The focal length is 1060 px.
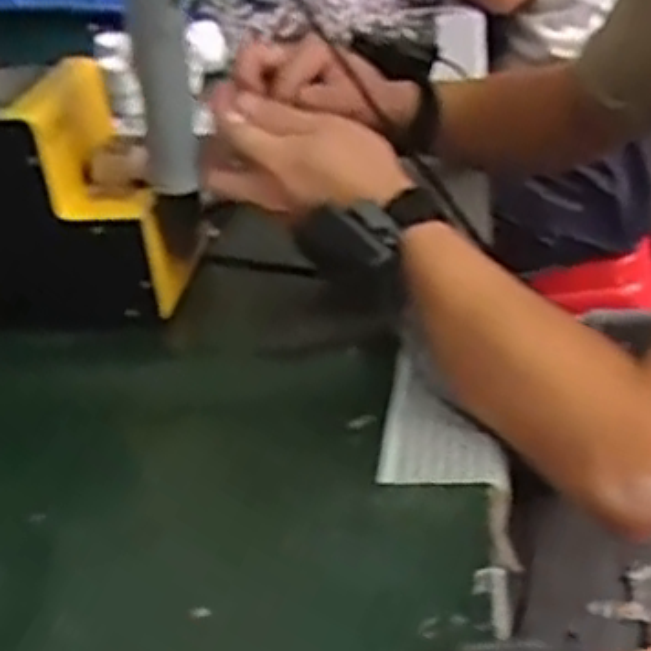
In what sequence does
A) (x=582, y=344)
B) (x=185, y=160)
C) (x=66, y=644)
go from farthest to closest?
(x=185, y=160) → (x=582, y=344) → (x=66, y=644)

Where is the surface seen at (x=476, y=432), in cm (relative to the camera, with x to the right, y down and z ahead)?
(8.1, 5.8, 56.6)

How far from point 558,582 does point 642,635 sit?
67 millimetres

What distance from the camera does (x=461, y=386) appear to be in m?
0.570

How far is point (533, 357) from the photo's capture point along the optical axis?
55.3cm

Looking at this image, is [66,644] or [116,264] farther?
[116,264]

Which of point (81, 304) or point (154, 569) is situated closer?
point (154, 569)

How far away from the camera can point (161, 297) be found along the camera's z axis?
714 mm

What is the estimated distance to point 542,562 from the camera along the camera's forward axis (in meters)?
0.728

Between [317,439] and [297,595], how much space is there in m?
0.116

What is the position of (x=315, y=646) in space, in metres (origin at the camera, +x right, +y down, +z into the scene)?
(-0.005, 0.143, 0.460)

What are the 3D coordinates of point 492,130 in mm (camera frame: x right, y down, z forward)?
(160, -182, 1044)

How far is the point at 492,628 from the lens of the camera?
1.470 feet

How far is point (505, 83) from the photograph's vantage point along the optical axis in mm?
944

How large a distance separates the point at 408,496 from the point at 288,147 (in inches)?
9.31

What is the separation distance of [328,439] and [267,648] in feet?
0.487

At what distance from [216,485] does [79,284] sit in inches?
8.84

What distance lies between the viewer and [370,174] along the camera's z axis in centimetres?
65.7

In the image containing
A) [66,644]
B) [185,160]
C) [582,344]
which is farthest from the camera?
[185,160]

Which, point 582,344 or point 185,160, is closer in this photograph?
point 582,344

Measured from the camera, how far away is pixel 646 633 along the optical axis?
2.305 ft

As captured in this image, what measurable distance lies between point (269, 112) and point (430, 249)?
14.3 centimetres

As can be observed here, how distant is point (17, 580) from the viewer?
53.7 centimetres
